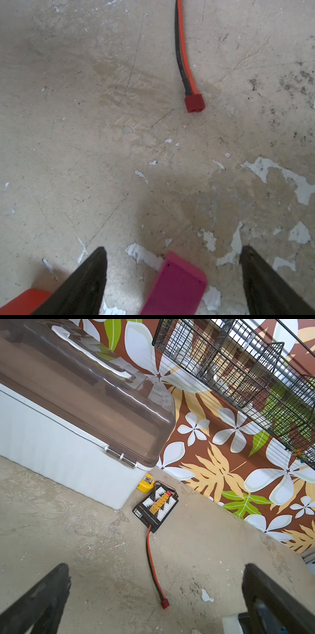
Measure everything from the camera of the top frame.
(1) How much should the claw move across and up or down to aim at the flat magenta wooden brick at (x=175, y=285)?
Solution: right: 0.3 cm and down: 2.7 cm
